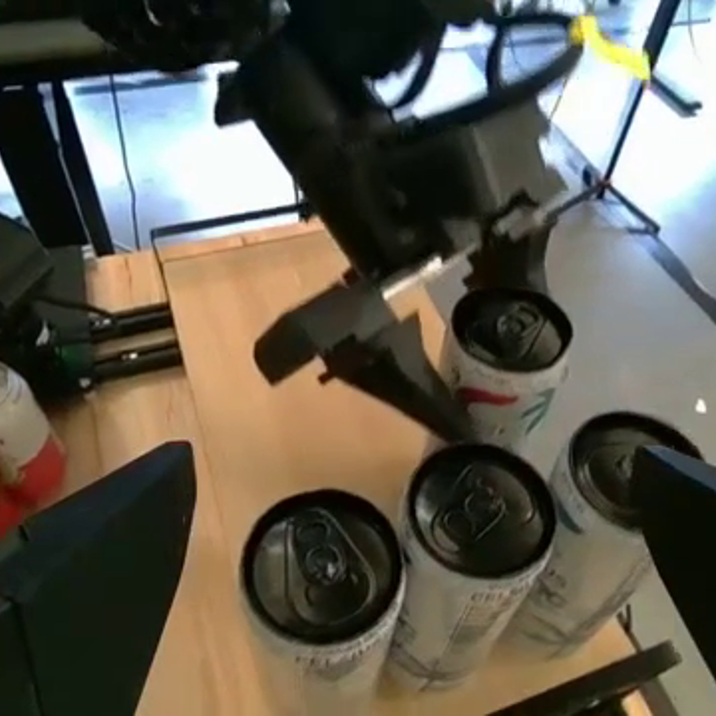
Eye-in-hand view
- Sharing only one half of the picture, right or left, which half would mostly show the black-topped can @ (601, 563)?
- right
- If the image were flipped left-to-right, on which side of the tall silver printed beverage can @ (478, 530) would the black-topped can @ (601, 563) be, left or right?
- left
